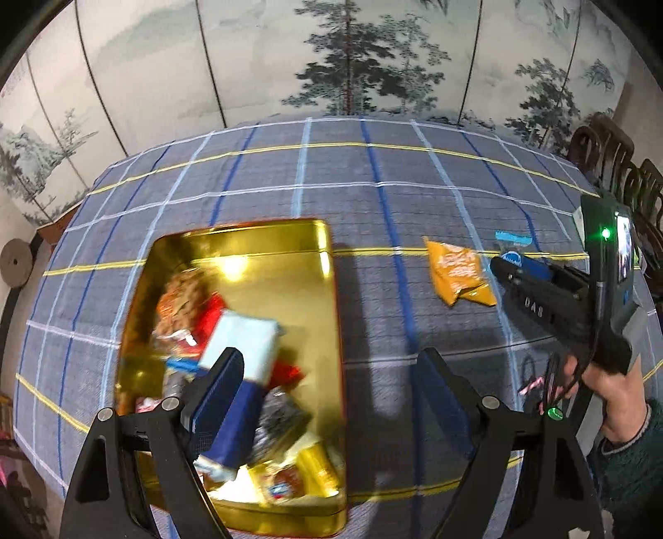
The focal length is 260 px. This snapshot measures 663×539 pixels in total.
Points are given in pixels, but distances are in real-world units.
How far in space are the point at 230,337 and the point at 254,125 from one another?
446mm

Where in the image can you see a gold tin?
(326,249)

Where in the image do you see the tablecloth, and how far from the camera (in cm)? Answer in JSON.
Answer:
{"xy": [373, 187], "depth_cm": 30.6}

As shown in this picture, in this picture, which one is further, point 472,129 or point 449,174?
point 472,129

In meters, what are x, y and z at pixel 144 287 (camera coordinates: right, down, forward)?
(-0.170, 0.005, 0.188)

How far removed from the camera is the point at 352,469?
15.1cm

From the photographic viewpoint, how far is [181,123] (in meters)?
0.766

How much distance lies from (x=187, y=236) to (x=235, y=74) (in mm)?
847

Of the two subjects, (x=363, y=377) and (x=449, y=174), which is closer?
(x=363, y=377)

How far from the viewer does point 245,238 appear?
0.747 feet

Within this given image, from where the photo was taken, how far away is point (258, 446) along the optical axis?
133 mm

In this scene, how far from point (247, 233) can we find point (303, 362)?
0.407ft

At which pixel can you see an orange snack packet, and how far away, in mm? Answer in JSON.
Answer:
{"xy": [458, 272], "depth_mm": 207}

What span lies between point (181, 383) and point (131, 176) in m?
0.484

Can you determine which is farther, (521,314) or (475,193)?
(475,193)

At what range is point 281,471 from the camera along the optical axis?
5.36 inches

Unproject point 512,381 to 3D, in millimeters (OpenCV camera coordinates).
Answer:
(166, 91, 177)

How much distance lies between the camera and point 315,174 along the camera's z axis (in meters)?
0.323

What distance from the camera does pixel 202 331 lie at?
19.2cm

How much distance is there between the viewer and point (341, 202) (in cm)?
29.1
